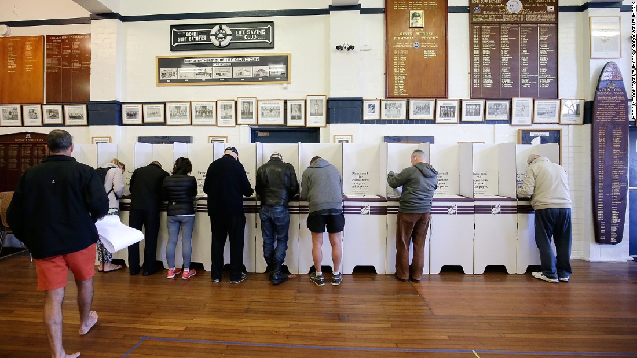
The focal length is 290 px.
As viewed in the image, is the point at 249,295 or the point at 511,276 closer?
the point at 249,295

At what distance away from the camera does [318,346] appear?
7.63 feet

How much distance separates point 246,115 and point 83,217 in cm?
346

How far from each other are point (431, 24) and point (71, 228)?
5749mm

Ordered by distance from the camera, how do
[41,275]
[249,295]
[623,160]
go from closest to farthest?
[41,275], [249,295], [623,160]

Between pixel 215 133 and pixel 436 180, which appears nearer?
pixel 436 180

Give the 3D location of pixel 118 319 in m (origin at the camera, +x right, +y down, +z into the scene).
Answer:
(-1.90, 1.34, 2.75)

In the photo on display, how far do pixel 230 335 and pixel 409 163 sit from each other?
3.25m

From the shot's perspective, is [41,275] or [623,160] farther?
[623,160]

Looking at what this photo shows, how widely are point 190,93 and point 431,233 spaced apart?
189 inches

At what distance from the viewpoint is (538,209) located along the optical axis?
3.86 m

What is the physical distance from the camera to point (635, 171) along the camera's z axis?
491cm

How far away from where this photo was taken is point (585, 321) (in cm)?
274

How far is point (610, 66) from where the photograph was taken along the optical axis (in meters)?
4.81

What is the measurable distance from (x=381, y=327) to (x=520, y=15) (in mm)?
5709

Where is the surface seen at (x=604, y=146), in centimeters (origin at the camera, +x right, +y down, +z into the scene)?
(472, -55, 478)

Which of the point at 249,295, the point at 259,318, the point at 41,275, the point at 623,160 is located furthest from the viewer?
the point at 623,160

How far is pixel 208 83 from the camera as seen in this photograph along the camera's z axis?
5359mm

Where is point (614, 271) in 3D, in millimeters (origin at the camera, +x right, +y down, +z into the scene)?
(4314, 1349, 4211)

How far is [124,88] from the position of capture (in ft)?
17.9

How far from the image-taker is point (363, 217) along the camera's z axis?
3.99 meters

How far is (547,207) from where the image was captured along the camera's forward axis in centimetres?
378

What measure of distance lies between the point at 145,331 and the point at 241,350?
0.96 metres
